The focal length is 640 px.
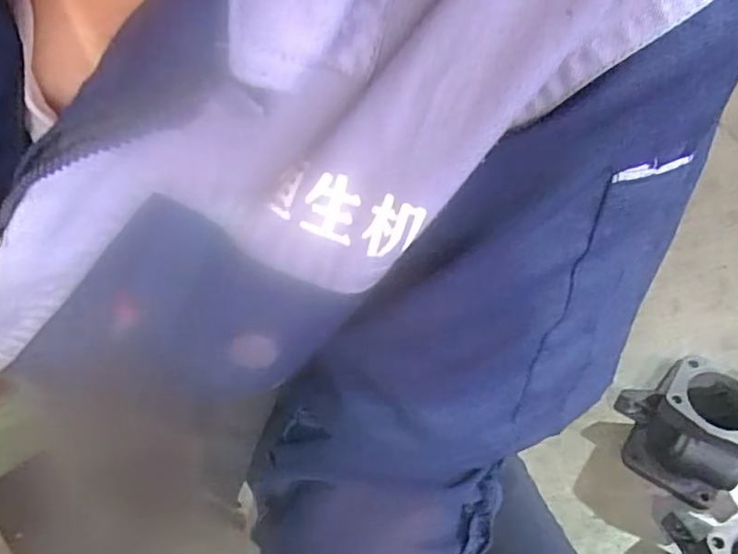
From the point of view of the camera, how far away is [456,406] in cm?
24.5

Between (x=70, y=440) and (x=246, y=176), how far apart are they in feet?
1.78

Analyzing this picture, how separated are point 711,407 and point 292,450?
1.757 feet

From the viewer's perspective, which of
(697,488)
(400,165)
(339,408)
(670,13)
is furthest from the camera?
(697,488)

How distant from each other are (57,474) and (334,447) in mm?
461

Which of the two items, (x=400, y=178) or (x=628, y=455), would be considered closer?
(x=400, y=178)

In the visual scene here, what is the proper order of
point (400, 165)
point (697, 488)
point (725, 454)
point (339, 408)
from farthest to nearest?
point (697, 488), point (725, 454), point (339, 408), point (400, 165)

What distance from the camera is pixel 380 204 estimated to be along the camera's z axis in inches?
6.77

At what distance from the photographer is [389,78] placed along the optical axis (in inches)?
6.34

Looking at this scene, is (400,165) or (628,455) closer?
(400,165)

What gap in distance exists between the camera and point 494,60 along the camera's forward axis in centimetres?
14.7

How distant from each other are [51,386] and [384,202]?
0.59 metres

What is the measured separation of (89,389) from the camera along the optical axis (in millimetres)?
666

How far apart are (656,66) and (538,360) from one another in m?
0.13

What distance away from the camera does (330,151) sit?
0.576 feet

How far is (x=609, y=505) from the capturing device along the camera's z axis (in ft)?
2.42

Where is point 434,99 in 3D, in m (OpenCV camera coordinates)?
(0.016, -0.043, 0.156)

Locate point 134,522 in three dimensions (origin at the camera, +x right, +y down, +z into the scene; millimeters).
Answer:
(-235, 247, 656)

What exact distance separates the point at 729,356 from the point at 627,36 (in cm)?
79.7

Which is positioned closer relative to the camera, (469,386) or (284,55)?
(284,55)

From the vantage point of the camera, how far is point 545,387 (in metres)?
0.26

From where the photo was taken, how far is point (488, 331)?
0.22m

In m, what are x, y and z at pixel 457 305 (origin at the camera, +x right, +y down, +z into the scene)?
(0.029, 0.009, 0.207)
